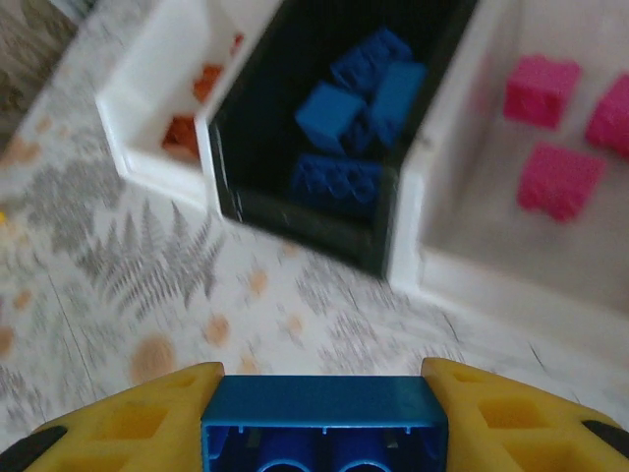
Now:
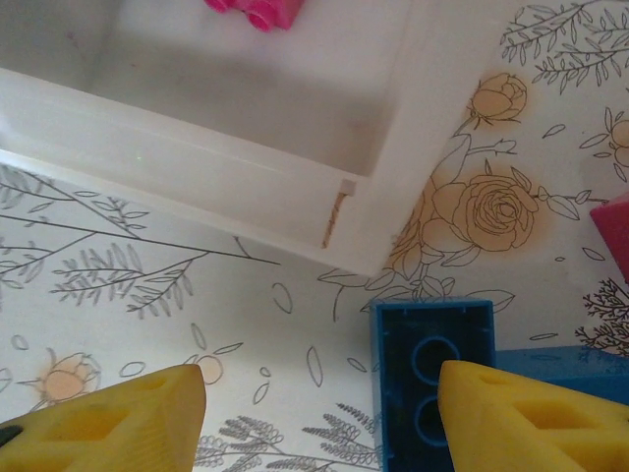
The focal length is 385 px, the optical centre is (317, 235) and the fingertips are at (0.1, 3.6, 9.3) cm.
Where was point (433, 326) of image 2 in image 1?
out of view
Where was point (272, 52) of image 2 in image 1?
[562, 240]
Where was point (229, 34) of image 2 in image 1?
[529, 225]
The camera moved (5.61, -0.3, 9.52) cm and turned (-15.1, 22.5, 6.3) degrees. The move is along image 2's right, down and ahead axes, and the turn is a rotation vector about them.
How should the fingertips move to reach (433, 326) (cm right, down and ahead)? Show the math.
Same point in image 1: out of view, so can't triangulate
Estimated depth ≈ 10.4 cm
Right of the camera = (x - centre x) * depth / focal length = (433 - 317) * 10.4 / 385 = 3.1 cm
Down from the camera = (y - centre y) * depth / focal length = (326 - 235) * 10.4 / 385 = 2.5 cm
Offset = (right, down, depth) - fingertips = (3.1, 2.5, 10.4) - (0.1, 3.6, 9.3) = (3.0, -1.1, 1.1) cm
Between the fingers? maybe
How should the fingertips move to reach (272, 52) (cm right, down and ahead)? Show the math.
Same point in image 1: (562, 240)
Lens distortion: small
Corrected for the turn = (562, 240) rotated by (15.1, -22.5, -6.3) degrees = (383, 126)
Parallax in x = 383 - 272 = 111 px
Pixels from centre = 383 - 317 = 66 px
Depth = (focal length * move right - pixels from centre * move ahead) / parallax = (385 * 5.61 - 66 * 9.52) / 111 = (2159.85 - 628.32) / 111 = 1531.53 / 111 = 13.8 cm
Right of the camera = (x - centre x) * depth / focal length = (272 - 317) * 13.8 / 385 = -1.6 cm
Down from the camera = (y - centre y) * depth / focal length = (52 - 235) * 13.8 / 385 = -6.6 cm
Offset = (right, down, depth) - fingertips = (-1.6, -6.6, 13.8) - (0.1, 3.6, 9.3) = (-1.7, -10.2, 4.5) cm
Between the fingers? no
